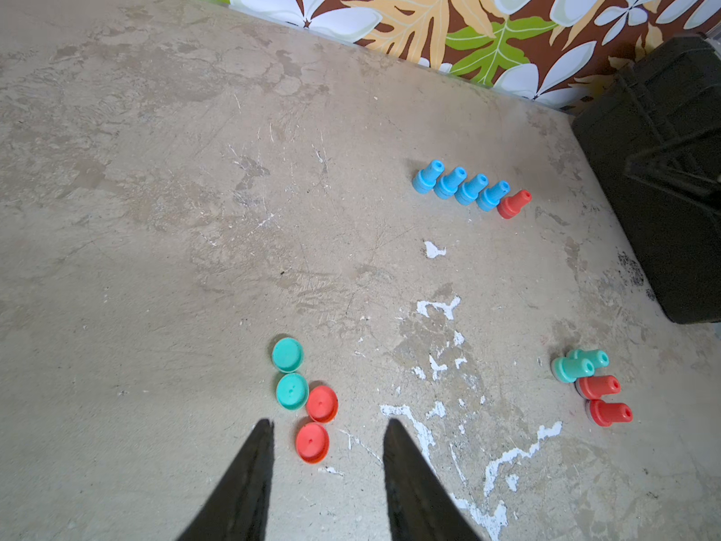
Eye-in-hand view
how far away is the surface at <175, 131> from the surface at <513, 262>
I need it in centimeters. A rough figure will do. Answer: Straight line: 43cm.
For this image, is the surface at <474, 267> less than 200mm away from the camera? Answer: no
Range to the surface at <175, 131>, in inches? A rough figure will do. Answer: 11in.
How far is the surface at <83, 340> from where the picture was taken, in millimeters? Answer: 198mm or so.
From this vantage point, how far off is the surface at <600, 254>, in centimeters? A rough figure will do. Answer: Its depth is about 52cm.
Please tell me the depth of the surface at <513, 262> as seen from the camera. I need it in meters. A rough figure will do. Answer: Roughly 0.42m.
